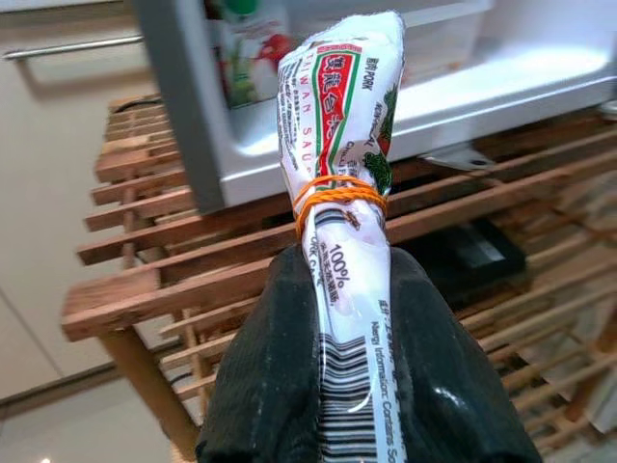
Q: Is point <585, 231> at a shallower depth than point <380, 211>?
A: nope
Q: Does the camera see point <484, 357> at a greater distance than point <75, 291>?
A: nope
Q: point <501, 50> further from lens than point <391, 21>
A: yep
